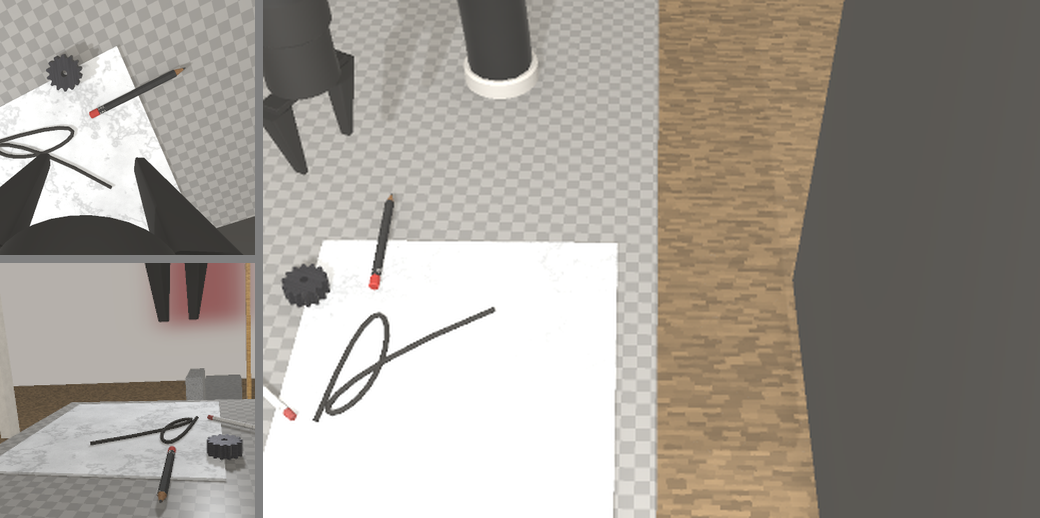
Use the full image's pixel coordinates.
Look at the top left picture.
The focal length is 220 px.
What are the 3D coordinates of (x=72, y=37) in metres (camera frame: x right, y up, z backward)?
(-0.068, 0.111, -0.270)

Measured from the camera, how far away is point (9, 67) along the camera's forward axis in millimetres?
273

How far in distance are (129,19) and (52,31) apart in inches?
3.69

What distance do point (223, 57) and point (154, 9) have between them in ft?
0.344

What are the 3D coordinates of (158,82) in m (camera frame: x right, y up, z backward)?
(0.038, 0.056, -0.293)

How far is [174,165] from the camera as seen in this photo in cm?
35.8

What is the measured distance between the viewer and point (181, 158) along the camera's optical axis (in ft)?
1.165

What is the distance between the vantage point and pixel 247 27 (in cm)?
29.5

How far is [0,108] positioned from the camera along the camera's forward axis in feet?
0.943

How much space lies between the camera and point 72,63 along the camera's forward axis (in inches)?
10.32

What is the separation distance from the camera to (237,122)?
1.123 ft

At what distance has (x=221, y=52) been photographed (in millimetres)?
302
